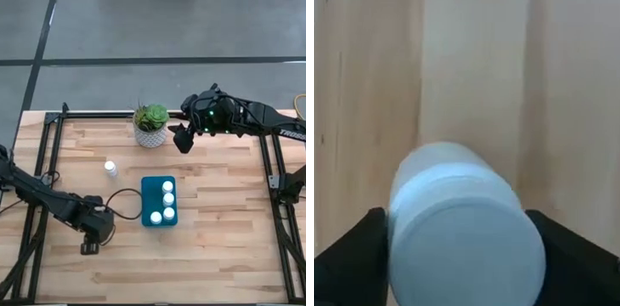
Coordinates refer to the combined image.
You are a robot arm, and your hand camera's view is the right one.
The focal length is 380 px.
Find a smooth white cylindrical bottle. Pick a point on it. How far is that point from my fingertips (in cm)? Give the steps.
Where the fingertips would meet: at (456, 227), depth: about 11.0 cm
Smooth white cylindrical bottle: at (463, 250), depth: about 8.4 cm
Forward = object depth - fingertip depth = 8.4 - 11.0 = -2.6 cm
Right of the fingertips: about -0.1 cm
Down from the fingertips: about 0.1 cm
Total distance = sqrt(forward^2 + right^2 + down^2) = sqrt((-2.6)^2 + (-0.1)^2 + 0.1^2) = 2.6 cm
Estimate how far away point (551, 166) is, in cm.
17.0
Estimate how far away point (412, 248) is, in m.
0.083
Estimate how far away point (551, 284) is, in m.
0.083
